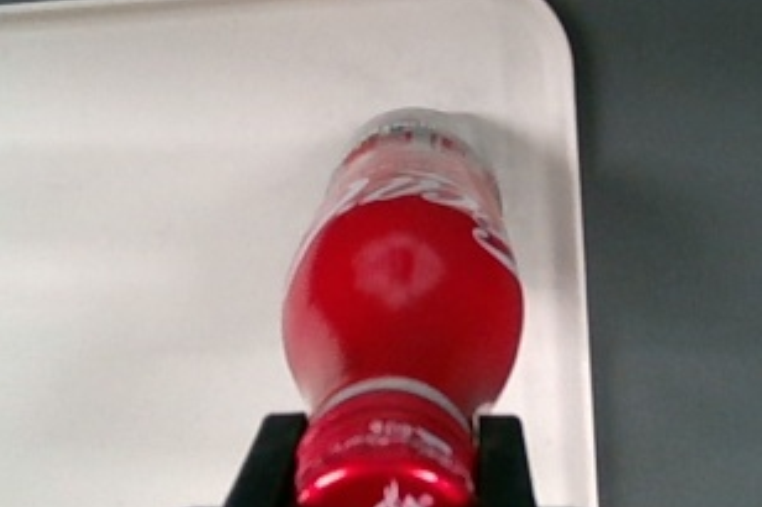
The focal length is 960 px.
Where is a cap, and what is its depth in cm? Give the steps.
Position in the image: (387, 498)
Edges: (295, 504), (476, 504)
Apparent size = 476 − 295 = 181 px
Physical size ≈ 2.4 cm
Distance = focal length × physical size ÷ apparent size = 960 × 2.4 ÷ 181 = 12.7 cm
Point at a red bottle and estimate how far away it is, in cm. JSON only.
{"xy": [404, 302], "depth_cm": 16.9}
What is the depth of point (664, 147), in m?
0.322
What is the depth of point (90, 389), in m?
0.343
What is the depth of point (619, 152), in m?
0.323
